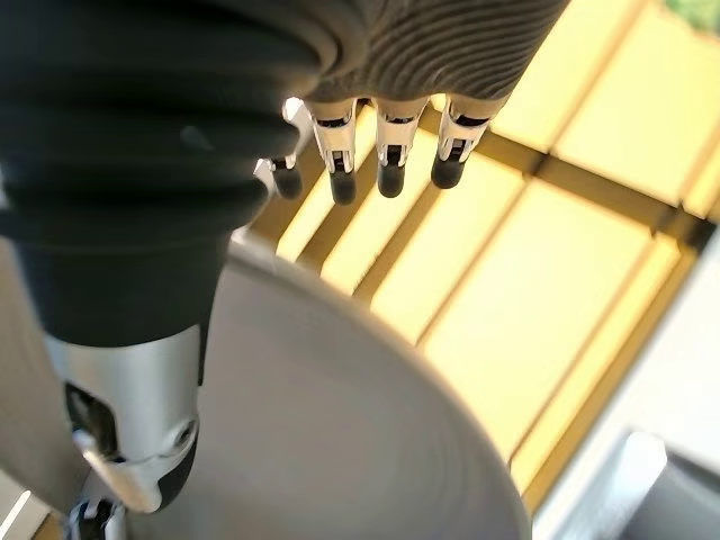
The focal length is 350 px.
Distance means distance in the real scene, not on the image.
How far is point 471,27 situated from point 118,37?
0.209 feet

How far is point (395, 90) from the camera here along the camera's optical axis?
8.9 centimetres

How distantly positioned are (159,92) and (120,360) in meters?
0.05

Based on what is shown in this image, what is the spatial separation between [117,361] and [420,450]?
156 millimetres

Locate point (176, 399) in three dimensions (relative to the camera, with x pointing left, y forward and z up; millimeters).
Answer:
(35, 75, -24)

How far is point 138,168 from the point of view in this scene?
0.05 metres

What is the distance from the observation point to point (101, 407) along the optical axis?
68 millimetres

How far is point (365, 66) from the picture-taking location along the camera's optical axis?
80mm

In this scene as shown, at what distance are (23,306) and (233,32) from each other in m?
0.19

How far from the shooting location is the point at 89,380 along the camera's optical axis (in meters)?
0.07

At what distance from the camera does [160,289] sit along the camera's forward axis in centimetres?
6.2

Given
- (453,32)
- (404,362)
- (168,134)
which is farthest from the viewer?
(404,362)

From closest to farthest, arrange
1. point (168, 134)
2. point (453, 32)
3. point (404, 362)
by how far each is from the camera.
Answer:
point (168, 134), point (453, 32), point (404, 362)

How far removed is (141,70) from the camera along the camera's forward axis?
45 millimetres

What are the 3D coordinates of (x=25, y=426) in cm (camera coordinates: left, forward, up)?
(18.1, 20.1, -8.0)

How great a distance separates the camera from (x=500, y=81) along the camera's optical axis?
0.300ft

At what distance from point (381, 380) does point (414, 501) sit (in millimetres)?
82

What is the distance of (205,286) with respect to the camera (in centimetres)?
7.0

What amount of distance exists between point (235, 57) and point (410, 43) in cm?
4.2

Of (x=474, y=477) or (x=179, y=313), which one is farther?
(x=474, y=477)

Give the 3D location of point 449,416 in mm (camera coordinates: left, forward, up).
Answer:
(-47, 157, -58)

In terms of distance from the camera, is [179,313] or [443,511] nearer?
[179,313]

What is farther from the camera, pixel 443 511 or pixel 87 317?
pixel 443 511
